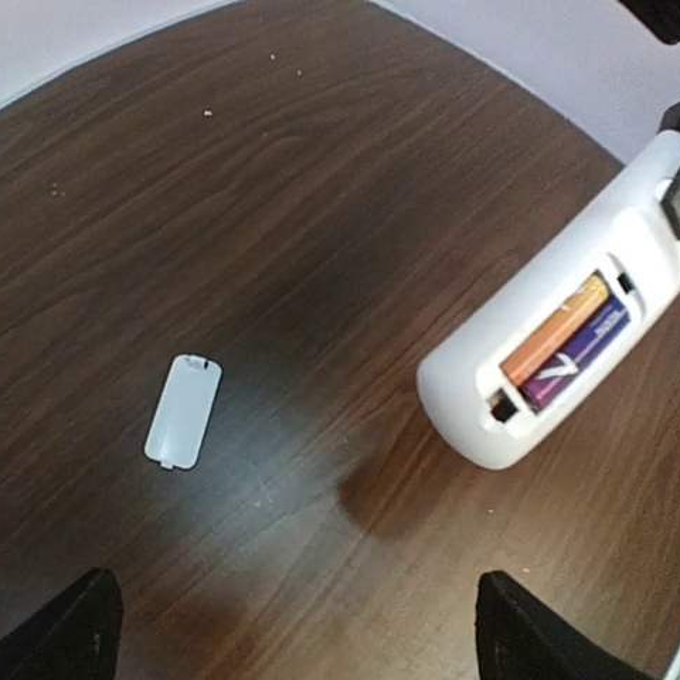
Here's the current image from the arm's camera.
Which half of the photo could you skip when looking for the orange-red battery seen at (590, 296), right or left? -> Left
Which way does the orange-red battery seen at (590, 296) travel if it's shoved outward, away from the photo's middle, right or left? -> Right
